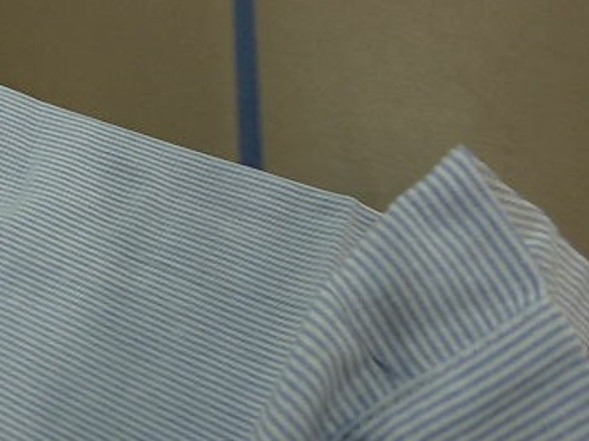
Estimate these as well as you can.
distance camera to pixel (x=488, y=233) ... 20.0 cm
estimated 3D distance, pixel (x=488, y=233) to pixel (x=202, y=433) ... 12.8 cm
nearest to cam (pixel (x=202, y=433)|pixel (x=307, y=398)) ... pixel (x=307, y=398)
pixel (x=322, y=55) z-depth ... 33.5 cm
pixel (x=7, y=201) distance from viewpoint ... 31.7 cm
